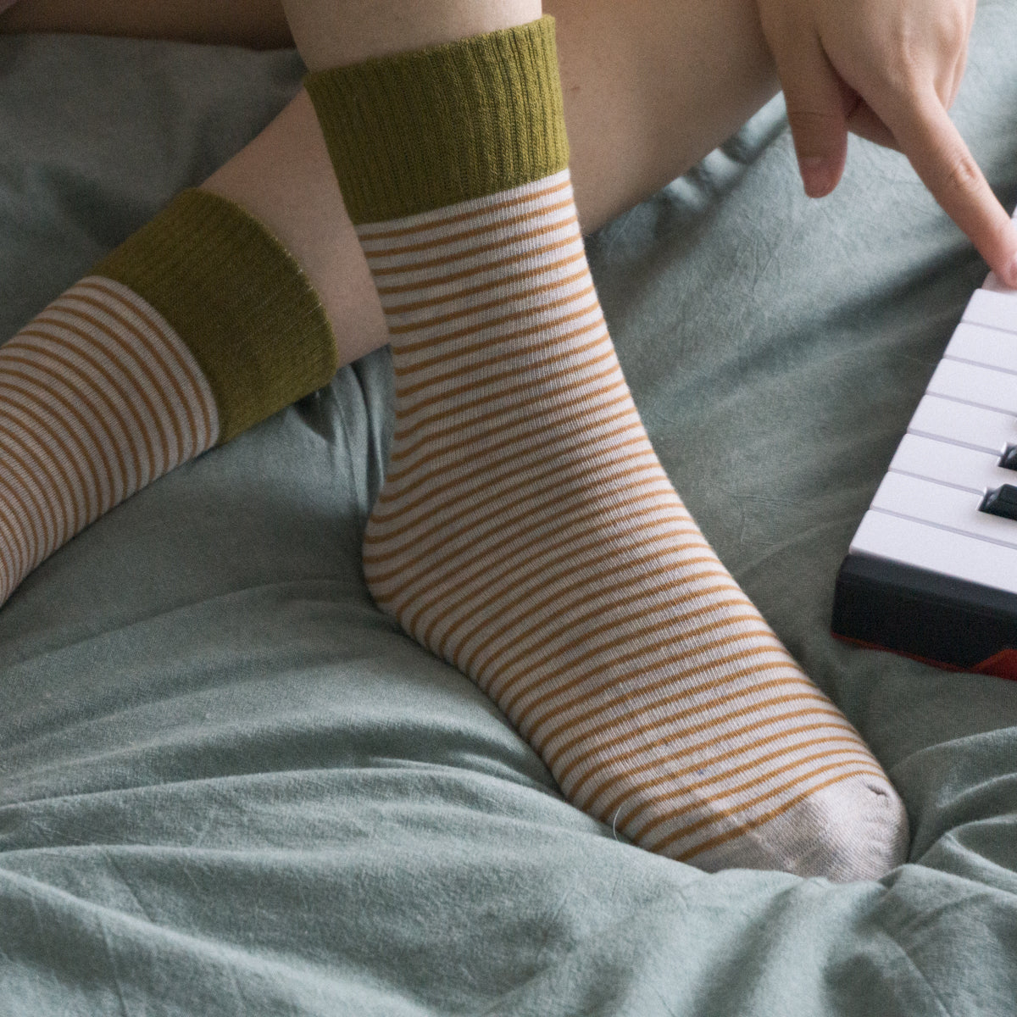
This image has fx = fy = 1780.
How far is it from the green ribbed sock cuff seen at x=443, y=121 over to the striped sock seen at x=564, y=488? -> 13.2 cm
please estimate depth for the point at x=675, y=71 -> 70.3 cm
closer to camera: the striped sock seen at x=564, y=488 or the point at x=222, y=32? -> the striped sock seen at x=564, y=488
